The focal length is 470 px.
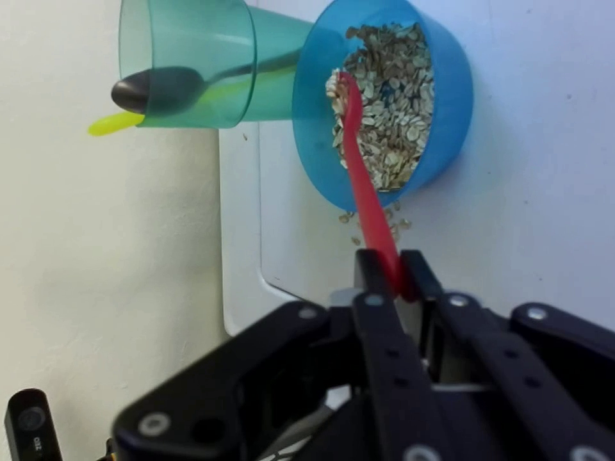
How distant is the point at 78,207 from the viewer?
0.510 metres

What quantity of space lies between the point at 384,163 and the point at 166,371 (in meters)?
0.454

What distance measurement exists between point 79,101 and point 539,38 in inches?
17.52

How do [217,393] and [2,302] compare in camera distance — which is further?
[2,302]

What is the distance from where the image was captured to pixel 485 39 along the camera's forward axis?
245 mm

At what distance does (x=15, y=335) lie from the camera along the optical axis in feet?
1.622

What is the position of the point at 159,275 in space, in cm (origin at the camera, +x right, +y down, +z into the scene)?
(-18.3, 5.6, 57.8)

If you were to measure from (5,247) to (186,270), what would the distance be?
19.8 cm

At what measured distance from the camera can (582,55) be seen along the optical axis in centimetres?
21.0

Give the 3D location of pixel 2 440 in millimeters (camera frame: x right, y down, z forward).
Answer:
(-331, 228, 504)

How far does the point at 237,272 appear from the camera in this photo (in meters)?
0.515

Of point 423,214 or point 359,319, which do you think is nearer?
point 359,319

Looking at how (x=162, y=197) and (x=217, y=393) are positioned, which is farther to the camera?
(x=162, y=197)

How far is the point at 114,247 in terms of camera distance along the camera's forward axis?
0.540m

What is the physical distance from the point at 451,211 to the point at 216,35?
0.535 feet

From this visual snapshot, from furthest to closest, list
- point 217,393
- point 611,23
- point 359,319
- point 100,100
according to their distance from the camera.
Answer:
point 100,100
point 611,23
point 359,319
point 217,393

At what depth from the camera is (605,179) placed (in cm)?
20.8

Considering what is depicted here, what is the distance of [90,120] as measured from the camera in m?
0.503

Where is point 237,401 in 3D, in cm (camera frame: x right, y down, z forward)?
(-1.4, 3.4, 9.2)

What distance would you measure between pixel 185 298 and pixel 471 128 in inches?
17.63

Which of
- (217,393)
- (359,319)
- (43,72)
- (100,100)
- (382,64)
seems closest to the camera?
(217,393)

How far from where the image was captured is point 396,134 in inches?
11.04

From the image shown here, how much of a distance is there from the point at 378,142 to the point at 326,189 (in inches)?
1.73
